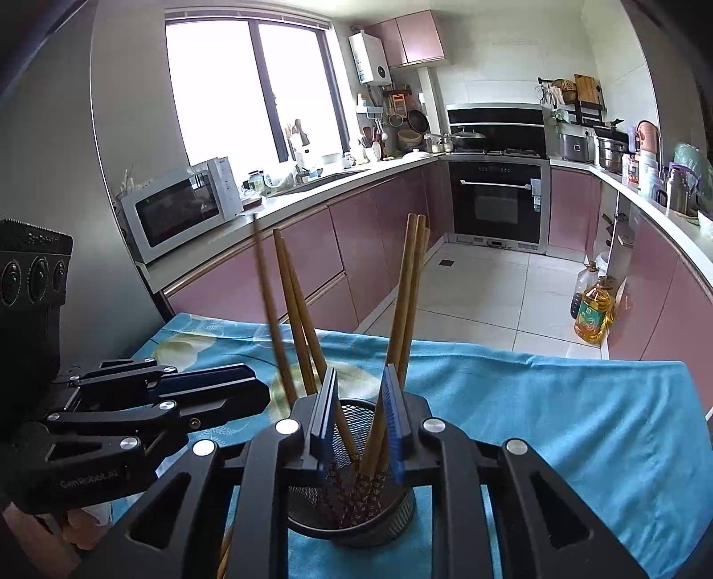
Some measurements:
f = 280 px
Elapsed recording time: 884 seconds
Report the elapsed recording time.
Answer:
The elapsed recording time is 884 seconds.
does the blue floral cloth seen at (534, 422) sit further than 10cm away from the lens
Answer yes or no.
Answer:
Yes
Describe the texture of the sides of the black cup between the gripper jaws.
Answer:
The sides of the cup have a fine mesh texture full of small holes.
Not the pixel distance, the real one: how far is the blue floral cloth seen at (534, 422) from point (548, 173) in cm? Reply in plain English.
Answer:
In the real scene, the blue floral cloth seen at (534, 422) and point (548, 173) are separated by 208.1cm, point to point.
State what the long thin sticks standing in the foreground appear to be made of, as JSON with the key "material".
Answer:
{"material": "wood or bamboo"}
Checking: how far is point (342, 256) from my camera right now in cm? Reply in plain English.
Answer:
From the lens, point (342, 256) is about 122.6cm away.
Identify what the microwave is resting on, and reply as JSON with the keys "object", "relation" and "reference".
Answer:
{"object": "microwave", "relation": "on", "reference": "kitchen countertop"}
